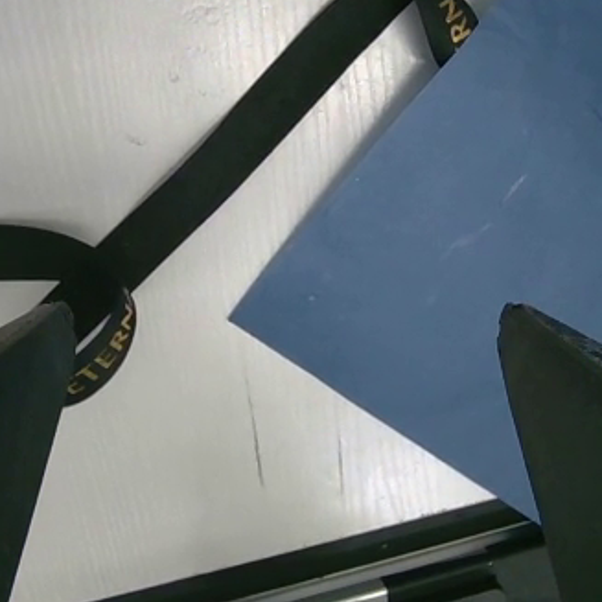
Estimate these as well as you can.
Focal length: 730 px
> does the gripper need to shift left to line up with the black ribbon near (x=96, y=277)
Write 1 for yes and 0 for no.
1
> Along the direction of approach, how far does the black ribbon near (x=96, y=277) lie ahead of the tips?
9.3 centimeters
